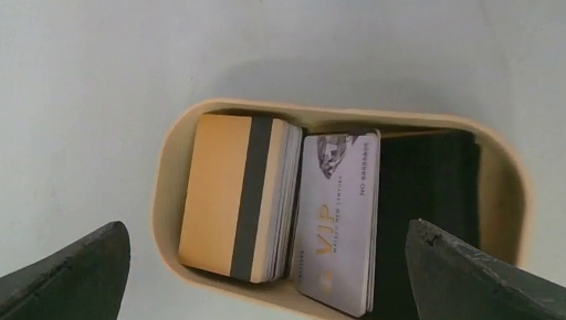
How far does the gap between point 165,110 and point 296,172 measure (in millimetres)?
118

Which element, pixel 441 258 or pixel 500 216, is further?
pixel 500 216

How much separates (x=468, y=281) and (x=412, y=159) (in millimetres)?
121

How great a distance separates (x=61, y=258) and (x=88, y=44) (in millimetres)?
297

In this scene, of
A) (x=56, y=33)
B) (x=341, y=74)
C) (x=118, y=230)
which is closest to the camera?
(x=118, y=230)

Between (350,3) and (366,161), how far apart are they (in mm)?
105

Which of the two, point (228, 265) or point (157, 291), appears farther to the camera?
point (157, 291)

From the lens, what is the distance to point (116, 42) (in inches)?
13.86

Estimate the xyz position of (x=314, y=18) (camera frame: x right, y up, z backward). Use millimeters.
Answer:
(18, 84, -284)

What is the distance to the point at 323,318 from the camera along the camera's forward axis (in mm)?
216

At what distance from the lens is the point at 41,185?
14.62 inches

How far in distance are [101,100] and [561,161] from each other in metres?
0.299

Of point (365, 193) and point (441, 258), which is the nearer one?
point (441, 258)

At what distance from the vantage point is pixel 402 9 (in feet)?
0.858

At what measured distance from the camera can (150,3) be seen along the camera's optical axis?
341 mm

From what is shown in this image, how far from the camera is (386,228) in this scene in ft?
0.721

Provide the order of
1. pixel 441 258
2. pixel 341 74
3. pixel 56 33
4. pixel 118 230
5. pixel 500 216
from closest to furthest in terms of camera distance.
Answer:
pixel 441 258 < pixel 118 230 < pixel 500 216 < pixel 341 74 < pixel 56 33

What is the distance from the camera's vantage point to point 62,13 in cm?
38.1

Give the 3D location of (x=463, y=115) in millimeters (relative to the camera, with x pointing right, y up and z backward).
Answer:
(91, 22, -242)

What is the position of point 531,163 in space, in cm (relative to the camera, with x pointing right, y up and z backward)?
(11.7, -0.2, -22.7)

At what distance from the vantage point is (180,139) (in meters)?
0.272

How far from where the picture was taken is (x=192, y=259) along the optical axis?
260 mm

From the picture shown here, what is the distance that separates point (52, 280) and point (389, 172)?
0.530 feet
